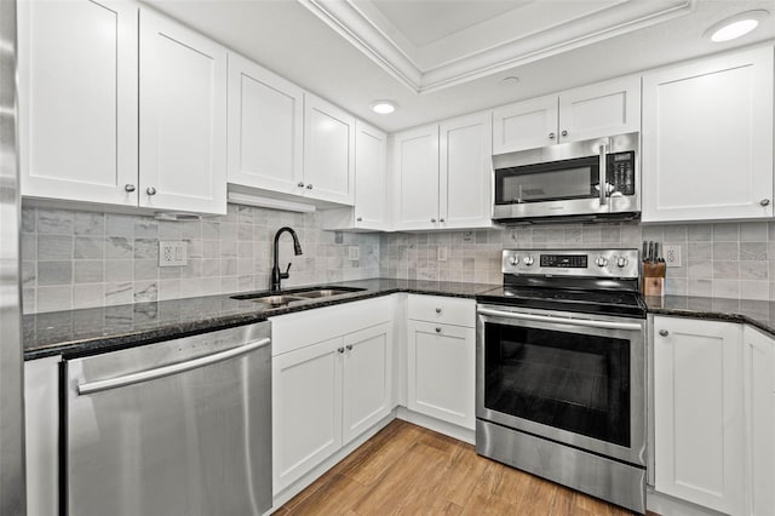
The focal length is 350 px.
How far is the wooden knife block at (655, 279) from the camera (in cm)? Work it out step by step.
Opposite edges: (654, 261), (654, 296)
Real span ≈ 19.3 cm
Span in pixels = 296 - 261 = 35 px
Distance = focal length · real span / span in pixels = 350 · 19.3 / 35 = 193.0 cm
